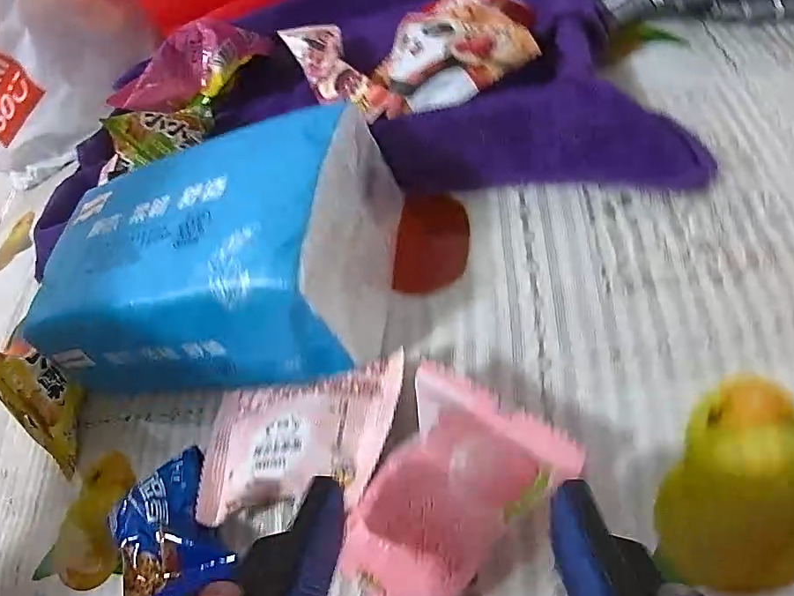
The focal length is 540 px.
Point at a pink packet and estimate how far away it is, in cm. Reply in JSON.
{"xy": [427, 523], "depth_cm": 12.8}
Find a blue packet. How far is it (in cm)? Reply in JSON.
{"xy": [173, 555], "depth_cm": 15.6}
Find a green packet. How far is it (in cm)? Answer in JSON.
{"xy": [144, 137], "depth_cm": 24.6}
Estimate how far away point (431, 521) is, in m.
0.128
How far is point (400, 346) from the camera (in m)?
0.189
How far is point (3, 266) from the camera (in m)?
0.353
